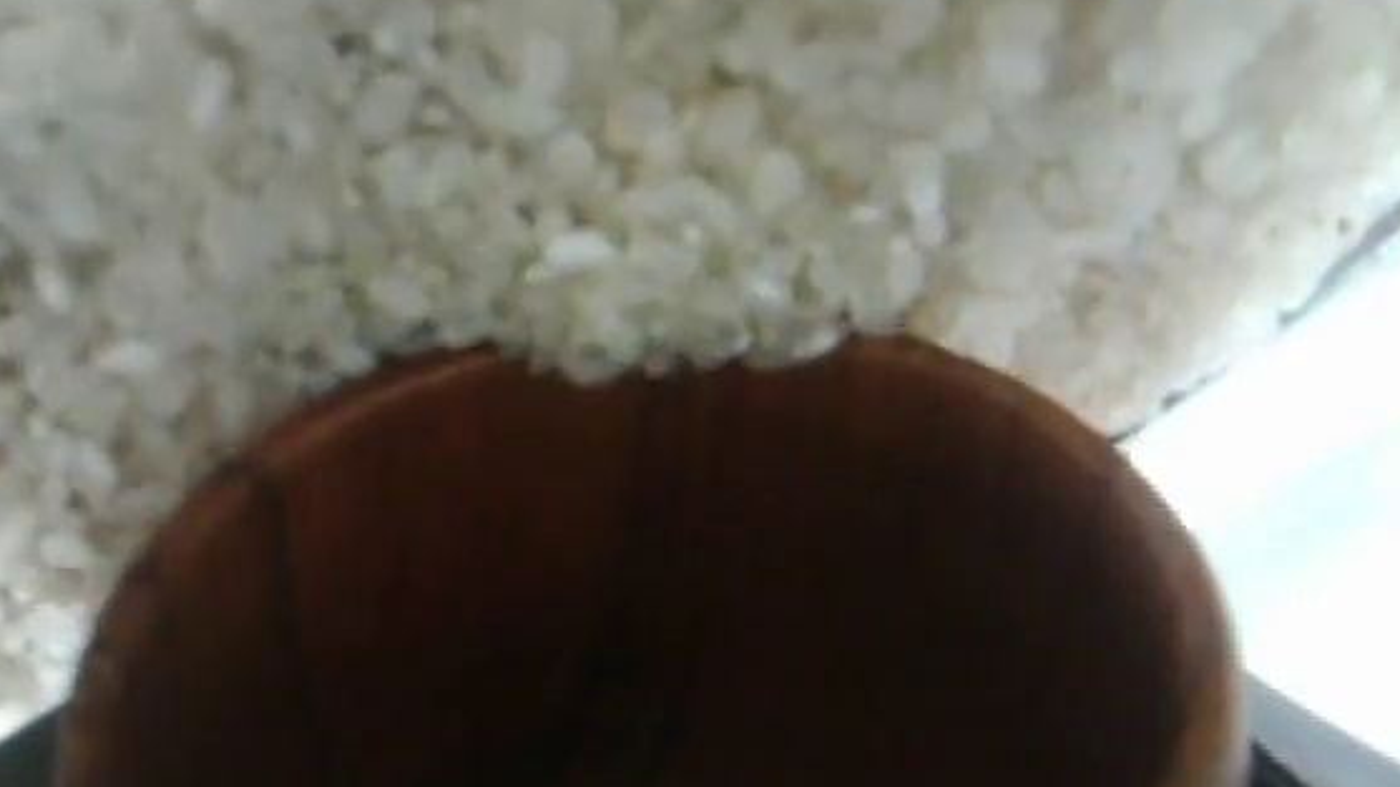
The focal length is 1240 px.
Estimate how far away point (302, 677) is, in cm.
9.5
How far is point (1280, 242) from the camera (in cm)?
10.0
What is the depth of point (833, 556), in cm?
10.4
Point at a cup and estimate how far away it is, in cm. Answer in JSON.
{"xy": [664, 702], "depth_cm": 11.1}
